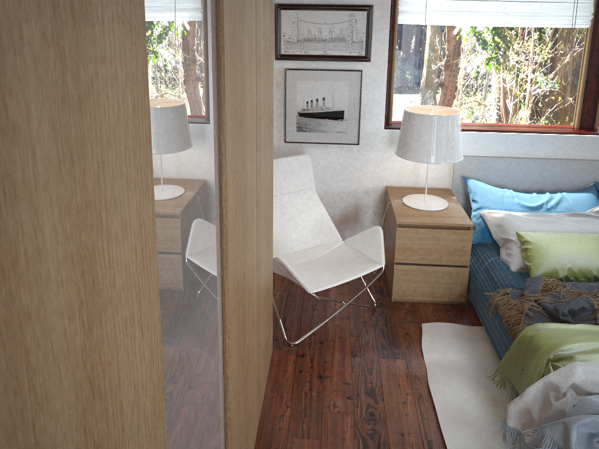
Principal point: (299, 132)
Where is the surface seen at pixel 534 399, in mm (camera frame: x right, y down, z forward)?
(853, 972, 1853)

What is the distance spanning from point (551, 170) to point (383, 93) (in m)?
1.22

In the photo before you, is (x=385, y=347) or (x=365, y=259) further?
(x=365, y=259)

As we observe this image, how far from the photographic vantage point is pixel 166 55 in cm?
74

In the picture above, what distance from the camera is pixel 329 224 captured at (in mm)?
3125

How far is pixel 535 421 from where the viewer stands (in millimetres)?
1830

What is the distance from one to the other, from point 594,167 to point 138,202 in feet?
11.3

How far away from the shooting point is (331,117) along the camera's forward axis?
11.1 ft

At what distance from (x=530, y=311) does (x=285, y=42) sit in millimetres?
2056

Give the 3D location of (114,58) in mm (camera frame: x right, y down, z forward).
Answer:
(-193, -77, 533)

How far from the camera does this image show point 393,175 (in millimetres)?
3482

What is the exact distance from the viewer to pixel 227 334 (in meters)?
1.21

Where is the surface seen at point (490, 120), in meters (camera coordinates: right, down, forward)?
(1.31, -0.08, 3.49)

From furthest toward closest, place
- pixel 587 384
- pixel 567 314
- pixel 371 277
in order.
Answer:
pixel 371 277 > pixel 567 314 > pixel 587 384

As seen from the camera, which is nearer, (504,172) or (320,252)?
(320,252)

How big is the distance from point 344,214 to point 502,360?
4.96ft

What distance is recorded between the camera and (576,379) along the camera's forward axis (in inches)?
72.1

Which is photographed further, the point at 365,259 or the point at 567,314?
the point at 365,259

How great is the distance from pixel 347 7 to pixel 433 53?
0.69 metres

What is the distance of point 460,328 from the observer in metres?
2.73

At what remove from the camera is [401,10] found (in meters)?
3.32

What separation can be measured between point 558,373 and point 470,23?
7.10 ft

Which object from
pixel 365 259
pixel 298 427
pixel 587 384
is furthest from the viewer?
pixel 365 259
